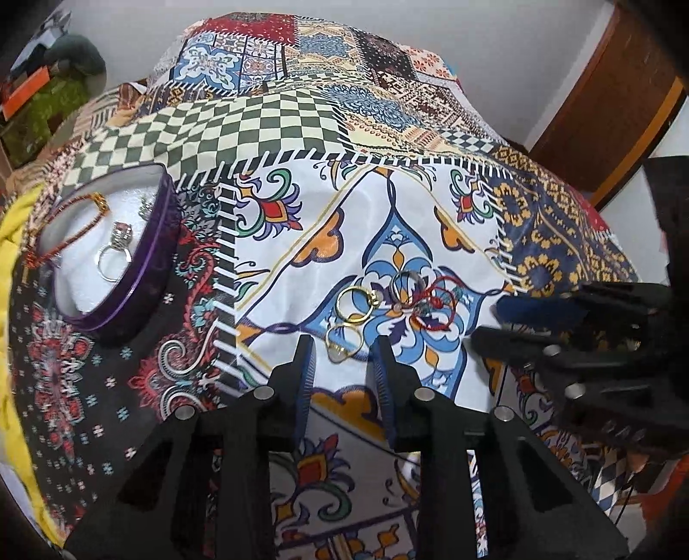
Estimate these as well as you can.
What's the camera depth reading for the spot at <541, 347>? (in cm) 9.3 centimeters
Which of these is closer to the viewer: the spot at <391, 297> or the spot at <459, 266>? The spot at <391, 297>
What's the as-the-crow-flies distance from the spot at <391, 297> to the spot at <459, 266>? (in cm) 5.8 centimeters
the spot at <273, 330> or the spot at <510, 183> nearer to camera The spot at <273, 330>
how far between the spot at <140, 174> and the spot at <541, 347>
(in cm) 23.1 centimeters
